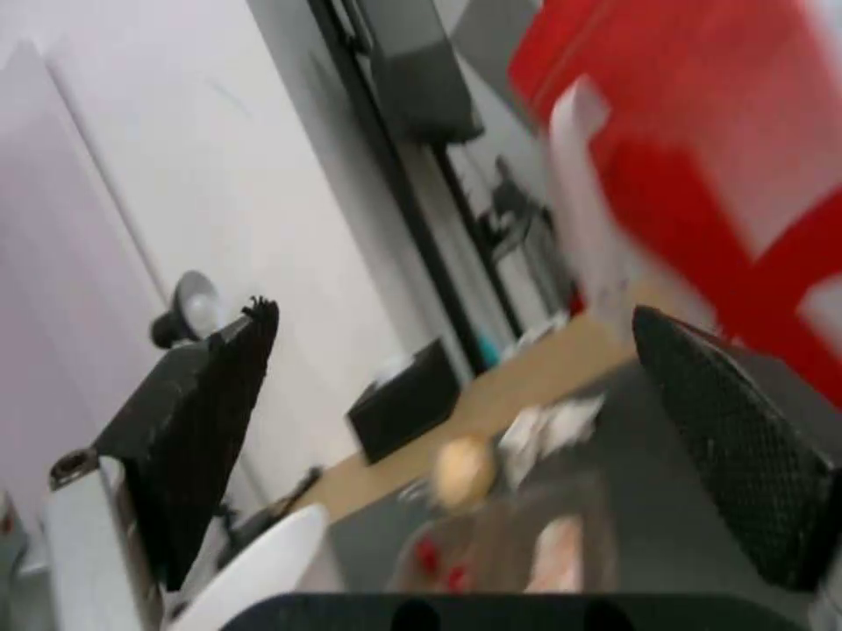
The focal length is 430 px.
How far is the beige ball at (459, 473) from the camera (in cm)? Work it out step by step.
Actual span ≈ 7.5 cm
Opposite edges: (432, 473), (495, 473)
Span in pixels = 495 − 432 = 63 px
Depth = focal length × actual span ÷ span in pixels = 430 × 7.5 ÷ 63 = 51.2 cm
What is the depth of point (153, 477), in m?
0.073
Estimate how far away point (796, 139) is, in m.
0.178
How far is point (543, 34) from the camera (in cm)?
25.2
